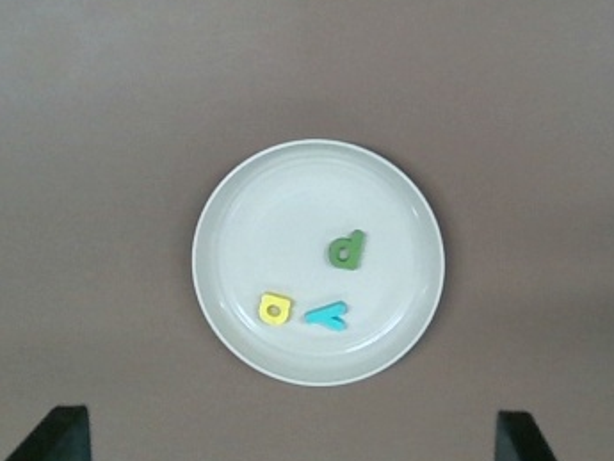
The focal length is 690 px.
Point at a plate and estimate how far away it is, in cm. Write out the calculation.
Pixel: (317, 225)
Endpoints: (193, 263), (444, 263)
Size in pixels = 444 - 193 = 251 px
Real size: about 19.8 cm
Distance from the camera = focal length * real size / size in pixels = 690 * 19.8 / 251 = 54.4 cm
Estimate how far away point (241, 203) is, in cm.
55.3
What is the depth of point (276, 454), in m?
0.590
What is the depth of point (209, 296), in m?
0.552
